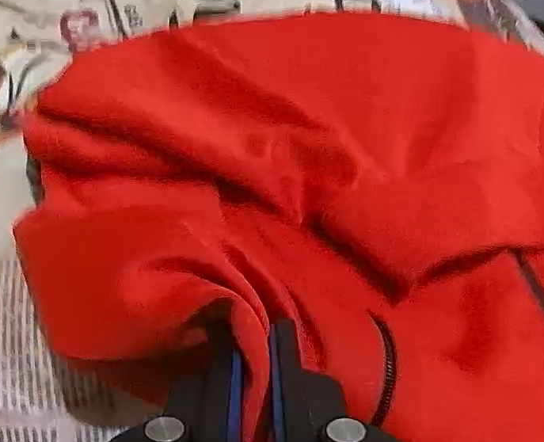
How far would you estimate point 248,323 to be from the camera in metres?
0.109

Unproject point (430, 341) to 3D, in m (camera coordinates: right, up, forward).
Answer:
(0.069, -0.053, 0.200)

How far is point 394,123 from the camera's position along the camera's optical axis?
0.259 metres

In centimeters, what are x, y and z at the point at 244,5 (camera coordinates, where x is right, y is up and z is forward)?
(-2.3, 18.9, 39.6)

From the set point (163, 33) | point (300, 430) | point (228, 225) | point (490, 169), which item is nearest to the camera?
point (300, 430)

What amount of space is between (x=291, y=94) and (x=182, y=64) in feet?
0.231

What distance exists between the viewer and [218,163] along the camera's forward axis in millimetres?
232

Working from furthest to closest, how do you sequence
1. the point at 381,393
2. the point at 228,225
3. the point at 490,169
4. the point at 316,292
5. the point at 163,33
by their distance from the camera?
1. the point at 163,33
2. the point at 490,169
3. the point at 228,225
4. the point at 316,292
5. the point at 381,393

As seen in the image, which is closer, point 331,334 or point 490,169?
point 331,334

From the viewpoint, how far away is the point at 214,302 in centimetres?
11.5

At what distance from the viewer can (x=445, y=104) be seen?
27.3 centimetres

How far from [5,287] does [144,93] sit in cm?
12.7

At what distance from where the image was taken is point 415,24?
1.006 ft

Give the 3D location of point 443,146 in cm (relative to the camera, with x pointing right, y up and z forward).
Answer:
(9.5, 4.1, 25.7)

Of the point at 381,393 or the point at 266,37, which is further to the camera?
the point at 266,37

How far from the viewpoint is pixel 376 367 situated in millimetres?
175

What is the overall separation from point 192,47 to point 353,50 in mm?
100

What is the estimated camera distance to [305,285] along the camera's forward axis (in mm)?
203

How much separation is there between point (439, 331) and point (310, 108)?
13.2cm

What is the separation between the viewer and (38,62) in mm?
323

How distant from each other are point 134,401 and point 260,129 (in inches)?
5.79

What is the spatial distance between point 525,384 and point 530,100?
0.230 meters

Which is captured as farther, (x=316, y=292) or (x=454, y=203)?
(x=454, y=203)
